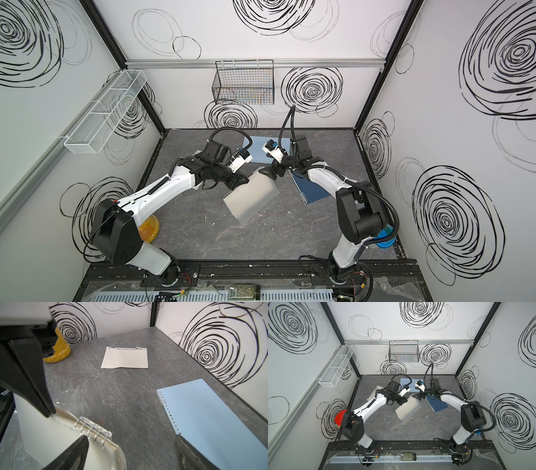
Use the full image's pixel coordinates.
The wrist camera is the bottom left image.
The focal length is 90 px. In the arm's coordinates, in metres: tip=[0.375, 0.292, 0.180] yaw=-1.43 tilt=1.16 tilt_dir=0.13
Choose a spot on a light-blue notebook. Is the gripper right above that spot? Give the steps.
Light-blue notebook: at (210, 418)
Going straight down, the gripper lands at: (129, 456)
Gap right in the picture ≈ 0.228 m
Gap up in the picture ≈ 0.082 m
Picture right, in the arm's axes = (cos(yaw), sin(yaw)) = (cos(-1.43), sin(-1.43)) = (0.140, -0.990)
Picture up, in the arm's axes = (-sin(yaw), cos(yaw)) = (0.990, 0.140)
Move = gap right × picture right + gap up × picture up = 0.228 × (0.140, -0.990) + 0.082 × (0.990, 0.140) = (0.113, -0.214) m
Goal = tip + move = (0.375, 0.292) + (0.113, -0.214) = (0.488, 0.078) m
Length of the move = √(0.113² + (-0.214)²) = 0.242 m
Lined up (within 0.02 m)? 0.242 ≥ 0.02, so no
